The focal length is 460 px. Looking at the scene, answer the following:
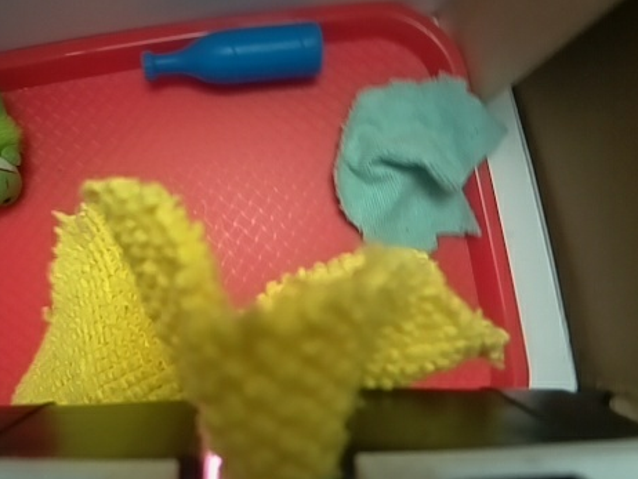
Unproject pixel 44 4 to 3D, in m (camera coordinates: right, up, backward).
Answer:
(-0.153, 0.135, -0.237)

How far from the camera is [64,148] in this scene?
273mm

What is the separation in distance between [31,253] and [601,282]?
1.165 feet

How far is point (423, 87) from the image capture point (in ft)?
1.019

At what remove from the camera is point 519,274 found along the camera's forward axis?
31.8 centimetres

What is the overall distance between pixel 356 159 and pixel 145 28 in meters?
0.157

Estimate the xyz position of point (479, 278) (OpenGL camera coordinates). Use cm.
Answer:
(10.2, -2.4, -30.1)

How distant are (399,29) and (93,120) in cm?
20.8

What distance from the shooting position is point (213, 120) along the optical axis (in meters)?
0.291

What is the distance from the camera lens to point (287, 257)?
289 millimetres

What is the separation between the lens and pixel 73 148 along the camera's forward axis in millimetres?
274

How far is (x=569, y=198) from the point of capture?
30.4 cm

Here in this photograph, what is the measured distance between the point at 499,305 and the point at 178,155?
0.220 metres

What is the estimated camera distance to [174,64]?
27.5cm

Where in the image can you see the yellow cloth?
(258, 343)
